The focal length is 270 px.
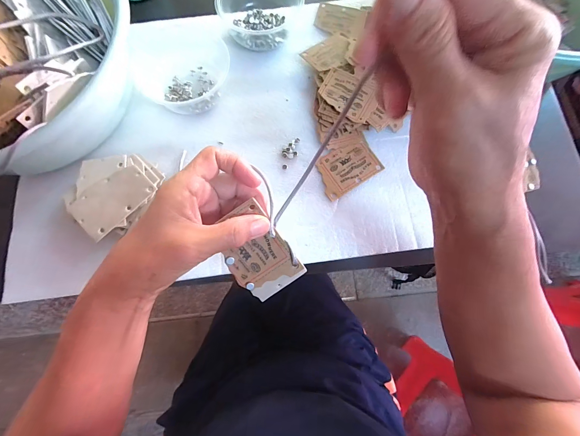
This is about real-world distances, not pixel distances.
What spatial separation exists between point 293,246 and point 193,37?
1.054 feet

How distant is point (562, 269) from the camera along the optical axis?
1.114m

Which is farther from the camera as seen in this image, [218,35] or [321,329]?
[321,329]

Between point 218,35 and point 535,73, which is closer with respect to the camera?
point 535,73

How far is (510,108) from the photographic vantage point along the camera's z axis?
11.7 centimetres

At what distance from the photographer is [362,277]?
104.4cm

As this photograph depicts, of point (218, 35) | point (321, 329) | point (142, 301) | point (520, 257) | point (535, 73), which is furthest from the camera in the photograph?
point (321, 329)

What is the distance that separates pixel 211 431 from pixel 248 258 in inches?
8.69

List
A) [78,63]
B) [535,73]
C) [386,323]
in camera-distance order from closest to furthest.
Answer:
1. [535,73]
2. [78,63]
3. [386,323]

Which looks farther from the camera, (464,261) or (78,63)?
(78,63)

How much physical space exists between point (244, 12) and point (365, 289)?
3.058 ft

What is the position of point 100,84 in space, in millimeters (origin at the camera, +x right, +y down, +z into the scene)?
(-185, -130, 263)

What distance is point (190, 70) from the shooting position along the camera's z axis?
368 mm

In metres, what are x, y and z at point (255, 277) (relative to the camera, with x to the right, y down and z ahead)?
(-0.031, 0.053, 0.242)

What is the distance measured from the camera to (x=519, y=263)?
16.6 cm

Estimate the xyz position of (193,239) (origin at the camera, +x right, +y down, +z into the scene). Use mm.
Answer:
(-69, 15, 192)

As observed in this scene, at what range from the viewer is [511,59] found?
11.4 centimetres

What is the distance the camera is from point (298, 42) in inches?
14.48

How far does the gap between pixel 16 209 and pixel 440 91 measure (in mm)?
451

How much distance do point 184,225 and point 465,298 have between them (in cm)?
22.1

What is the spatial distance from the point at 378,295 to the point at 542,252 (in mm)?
760

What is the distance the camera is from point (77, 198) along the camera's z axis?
0.301 metres

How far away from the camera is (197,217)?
207 mm
